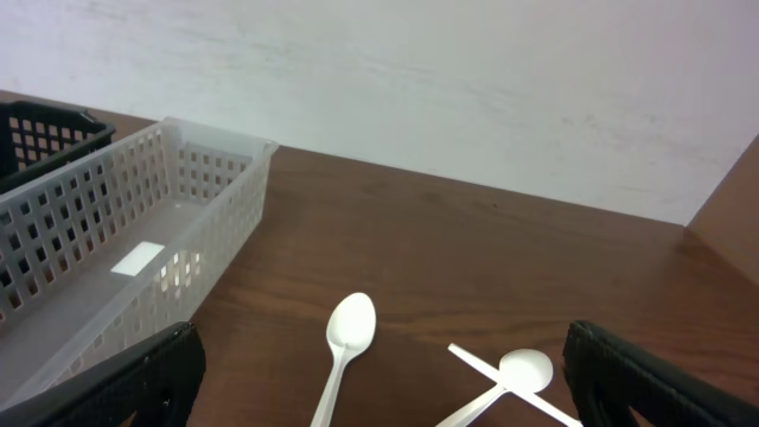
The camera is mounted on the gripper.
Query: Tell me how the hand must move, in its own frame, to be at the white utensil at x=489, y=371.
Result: right by 9.1 centimetres; down by 17.6 centimetres; forward by 15.8 centimetres
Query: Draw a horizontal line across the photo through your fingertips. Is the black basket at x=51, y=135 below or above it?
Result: above
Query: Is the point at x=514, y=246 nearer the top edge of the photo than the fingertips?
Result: yes
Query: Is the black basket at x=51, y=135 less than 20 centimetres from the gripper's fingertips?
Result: no
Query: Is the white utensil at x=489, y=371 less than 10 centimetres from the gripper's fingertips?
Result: no
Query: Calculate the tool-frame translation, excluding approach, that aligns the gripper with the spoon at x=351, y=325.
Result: left by 2.1 centimetres; down by 14.6 centimetres
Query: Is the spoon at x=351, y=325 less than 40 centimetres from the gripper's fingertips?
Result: yes
